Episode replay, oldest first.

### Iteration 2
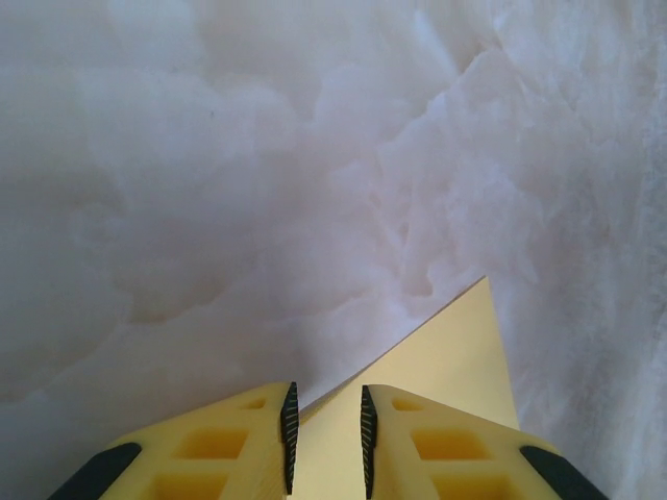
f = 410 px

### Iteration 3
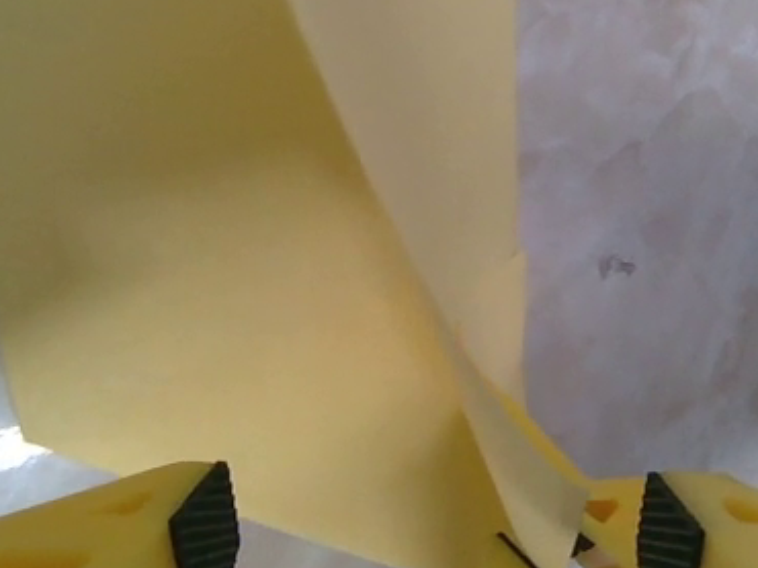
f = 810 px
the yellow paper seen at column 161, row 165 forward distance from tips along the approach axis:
42 mm
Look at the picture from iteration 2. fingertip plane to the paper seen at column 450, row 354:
38 mm
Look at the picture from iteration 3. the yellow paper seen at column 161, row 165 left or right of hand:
left
